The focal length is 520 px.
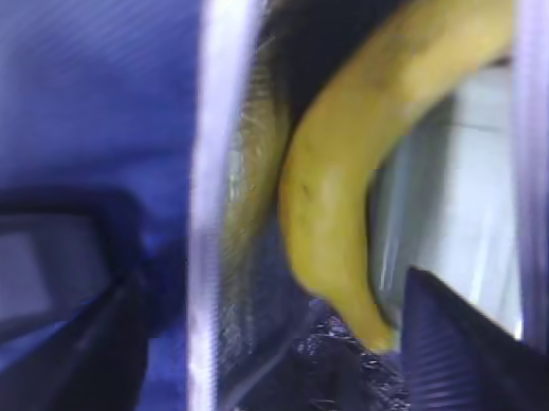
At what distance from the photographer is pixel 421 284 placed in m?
0.11

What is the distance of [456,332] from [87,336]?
66 millimetres

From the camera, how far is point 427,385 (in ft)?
0.36

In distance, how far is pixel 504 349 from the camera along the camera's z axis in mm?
85

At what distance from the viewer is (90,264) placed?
0.12 metres

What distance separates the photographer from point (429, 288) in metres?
0.11

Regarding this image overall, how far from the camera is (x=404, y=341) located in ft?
0.41

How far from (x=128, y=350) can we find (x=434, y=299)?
0.211 ft

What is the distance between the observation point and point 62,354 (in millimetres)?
85

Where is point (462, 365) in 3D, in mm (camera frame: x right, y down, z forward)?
(33, 28, 93)

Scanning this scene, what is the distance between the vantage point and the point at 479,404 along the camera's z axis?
8.7cm

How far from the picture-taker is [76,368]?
0.285 ft

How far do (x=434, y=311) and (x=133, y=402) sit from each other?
0.227 ft

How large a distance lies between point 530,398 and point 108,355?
0.07 m

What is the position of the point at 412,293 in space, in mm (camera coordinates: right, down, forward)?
(31, 20, 118)

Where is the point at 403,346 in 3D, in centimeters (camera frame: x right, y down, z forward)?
(3.2, 3.4, 12.8)
